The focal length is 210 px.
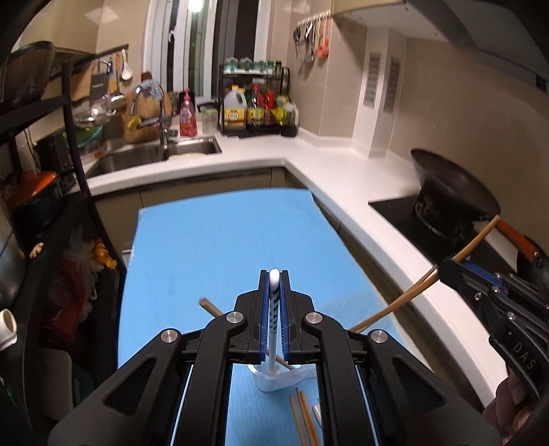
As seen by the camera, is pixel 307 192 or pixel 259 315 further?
pixel 307 192

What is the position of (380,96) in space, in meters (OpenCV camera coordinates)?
(0.490, -0.589, 0.762)

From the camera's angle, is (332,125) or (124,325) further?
(332,125)

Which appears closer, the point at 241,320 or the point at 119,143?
the point at 241,320

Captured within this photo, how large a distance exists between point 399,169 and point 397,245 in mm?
631

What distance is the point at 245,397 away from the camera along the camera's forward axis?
224 mm

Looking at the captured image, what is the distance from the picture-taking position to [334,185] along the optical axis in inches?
25.71

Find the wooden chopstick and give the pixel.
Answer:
[405,296]

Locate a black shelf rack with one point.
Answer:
(72,126)

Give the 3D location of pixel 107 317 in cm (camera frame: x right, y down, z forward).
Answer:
(-62.9, 35.4, 55.0)

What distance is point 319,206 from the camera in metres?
0.67

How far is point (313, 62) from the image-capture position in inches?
31.85

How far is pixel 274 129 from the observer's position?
44.70 inches

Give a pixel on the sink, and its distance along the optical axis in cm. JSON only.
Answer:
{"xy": [154, 154], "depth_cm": 92.0}

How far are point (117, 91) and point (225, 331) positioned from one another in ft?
4.46

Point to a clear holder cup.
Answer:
(274, 379)

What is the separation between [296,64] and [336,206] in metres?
0.93

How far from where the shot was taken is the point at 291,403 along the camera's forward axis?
0.719ft

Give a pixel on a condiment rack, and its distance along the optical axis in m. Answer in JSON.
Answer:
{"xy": [257, 102], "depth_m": 1.034}

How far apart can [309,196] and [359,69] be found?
0.74 metres

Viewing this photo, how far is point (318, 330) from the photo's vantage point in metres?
0.07

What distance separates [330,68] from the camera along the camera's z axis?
29.35 inches

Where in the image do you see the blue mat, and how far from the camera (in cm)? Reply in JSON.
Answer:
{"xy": [223, 247], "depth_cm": 46.6}
